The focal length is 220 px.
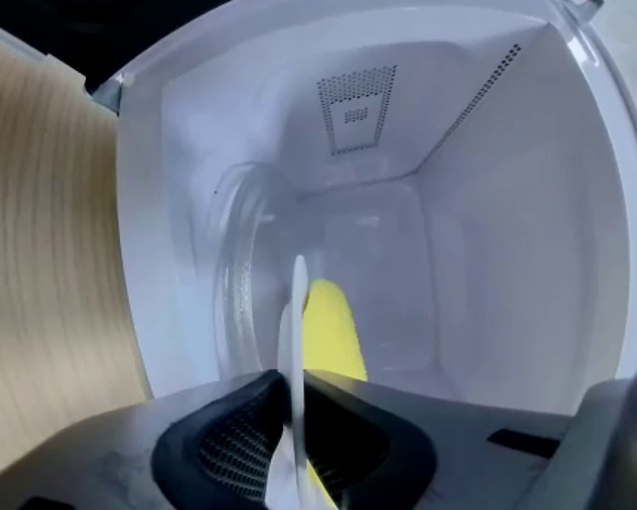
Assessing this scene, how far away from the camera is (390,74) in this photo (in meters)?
0.121

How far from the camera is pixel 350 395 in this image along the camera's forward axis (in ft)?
0.237

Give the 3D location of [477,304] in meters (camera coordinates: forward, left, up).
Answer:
(0.206, -0.162, -0.048)

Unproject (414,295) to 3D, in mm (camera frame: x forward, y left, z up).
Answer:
(291, -128, -53)

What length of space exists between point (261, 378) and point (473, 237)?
22.0 centimetres

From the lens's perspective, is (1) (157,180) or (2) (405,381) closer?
(1) (157,180)

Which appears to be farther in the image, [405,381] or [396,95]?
[405,381]

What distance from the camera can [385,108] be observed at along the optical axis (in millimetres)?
160

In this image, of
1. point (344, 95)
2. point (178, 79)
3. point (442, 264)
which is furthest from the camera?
point (442, 264)

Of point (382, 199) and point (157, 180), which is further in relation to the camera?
point (382, 199)

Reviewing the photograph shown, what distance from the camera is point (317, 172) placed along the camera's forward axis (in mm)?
253

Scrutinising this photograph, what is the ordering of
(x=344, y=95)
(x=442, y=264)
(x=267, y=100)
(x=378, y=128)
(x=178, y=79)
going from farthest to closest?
(x=442, y=264), (x=378, y=128), (x=344, y=95), (x=267, y=100), (x=178, y=79)

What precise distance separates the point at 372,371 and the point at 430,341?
3.47 inches

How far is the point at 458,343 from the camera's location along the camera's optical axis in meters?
0.237

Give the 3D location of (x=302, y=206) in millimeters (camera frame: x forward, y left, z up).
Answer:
(292, 20, 64)

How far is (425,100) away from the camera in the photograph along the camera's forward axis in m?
0.146

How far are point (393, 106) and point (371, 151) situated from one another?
79mm

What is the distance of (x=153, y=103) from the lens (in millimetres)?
67

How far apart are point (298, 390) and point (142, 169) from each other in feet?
0.368

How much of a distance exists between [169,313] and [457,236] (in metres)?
0.258

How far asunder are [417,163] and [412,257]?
11.6cm

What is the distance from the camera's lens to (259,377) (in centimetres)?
8.8

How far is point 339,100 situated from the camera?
0.465ft
